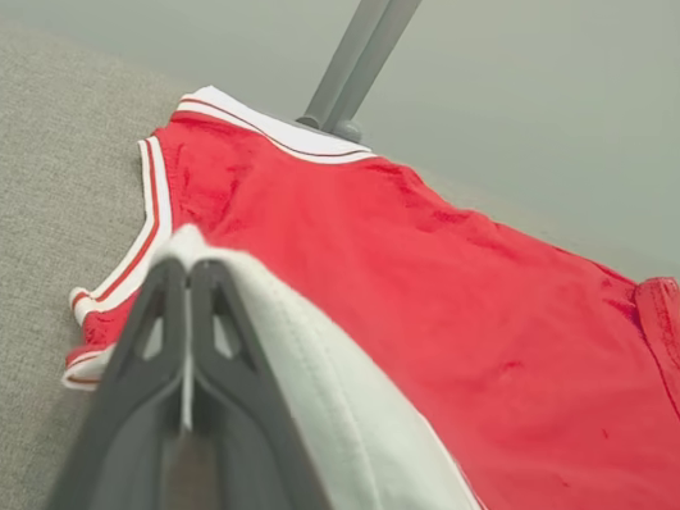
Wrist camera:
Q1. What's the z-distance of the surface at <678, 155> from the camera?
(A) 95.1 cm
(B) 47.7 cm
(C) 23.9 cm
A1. A

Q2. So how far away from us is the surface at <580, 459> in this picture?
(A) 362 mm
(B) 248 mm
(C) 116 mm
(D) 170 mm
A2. A

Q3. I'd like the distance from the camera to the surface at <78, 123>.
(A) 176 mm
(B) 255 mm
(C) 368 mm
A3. C

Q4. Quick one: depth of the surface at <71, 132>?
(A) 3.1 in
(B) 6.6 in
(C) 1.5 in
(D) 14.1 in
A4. D

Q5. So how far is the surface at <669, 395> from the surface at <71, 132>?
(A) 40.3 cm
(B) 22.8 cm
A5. A

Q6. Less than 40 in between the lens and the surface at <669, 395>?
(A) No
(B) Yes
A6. B

